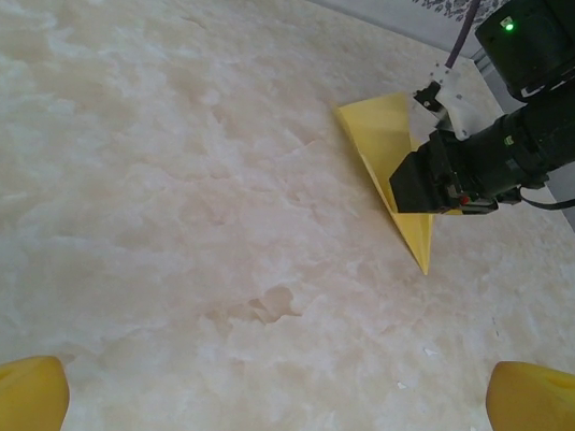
Input: What's the camera depth reading for the plane @ (378, 138), in m?
Output: 0.462 metres
Input: Which is closest to the camera between the point at (359, 233) and the faint stain @ (270, 304)?
Output: The faint stain @ (270, 304)
Input: Find the depth of the point at (491, 210). Measure in m.
Output: 0.403 metres
Input: Now find how far the point at (334, 242) is from the plane @ (378, 138). Measure in m.
Output: 0.141 metres
Input: In this picture, how far from the camera is the point at (400, 206), in m?
Output: 0.413 metres
Input: how far apart the point at (472, 155) and the faint stain @ (270, 304)
Measure in m.
Output: 0.214 metres
